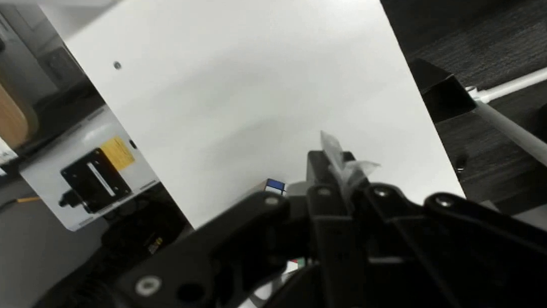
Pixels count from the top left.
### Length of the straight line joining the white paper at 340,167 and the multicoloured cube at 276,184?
Measured point to point, the white paper at 340,167 and the multicoloured cube at 276,184 are 25.7 cm apart.

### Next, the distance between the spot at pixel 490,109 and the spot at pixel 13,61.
The distance from the spot at pixel 490,109 to the spot at pixel 13,61 is 106.4 cm.

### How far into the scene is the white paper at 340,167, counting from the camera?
The camera is separated from the white paper at 340,167 by 15.5 cm.

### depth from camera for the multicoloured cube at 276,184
The scene depth at the multicoloured cube at 276,184 is 41.0 cm.

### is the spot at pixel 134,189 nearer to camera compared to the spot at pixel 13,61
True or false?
false

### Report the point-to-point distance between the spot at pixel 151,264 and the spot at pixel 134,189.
As the crow flies, the spot at pixel 151,264 to the spot at pixel 134,189 is 66.5 cm.

